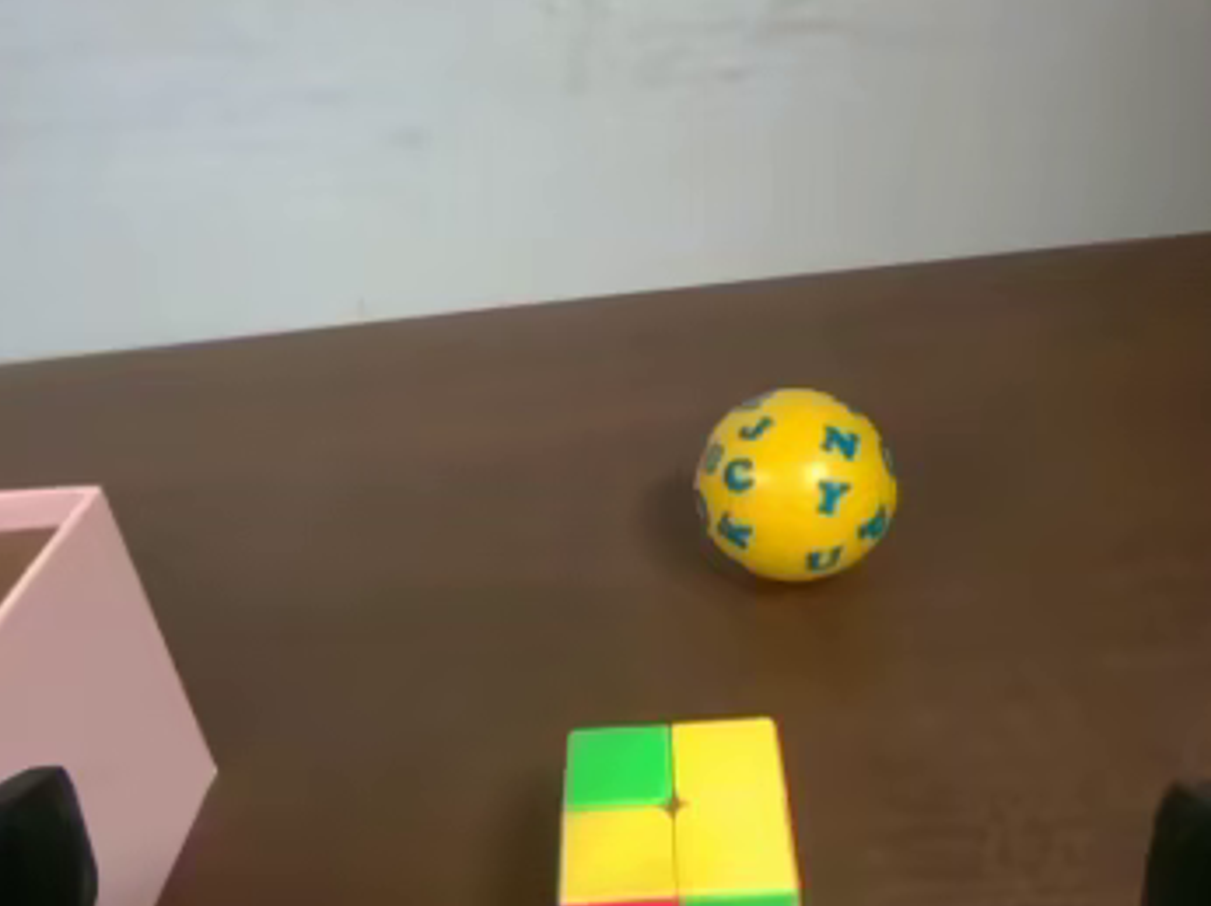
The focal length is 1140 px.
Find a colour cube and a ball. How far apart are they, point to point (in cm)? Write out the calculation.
Colour cube: at (680, 869), depth ≈ 23.3 cm
Ball: at (796, 466), depth ≈ 35.6 cm
Difference in the image plane ≈ 8.8 cm
Depth difference = 35.6 - 23.3 = 12.3 cm
Straight-line distance = sqrt(difference in the image plane^2 + depth difference^2) = sqrt(8.8^2 + 12.3^2) = 15.1 cm
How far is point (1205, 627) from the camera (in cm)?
35.5
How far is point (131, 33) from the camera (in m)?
0.55
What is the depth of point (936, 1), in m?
0.56
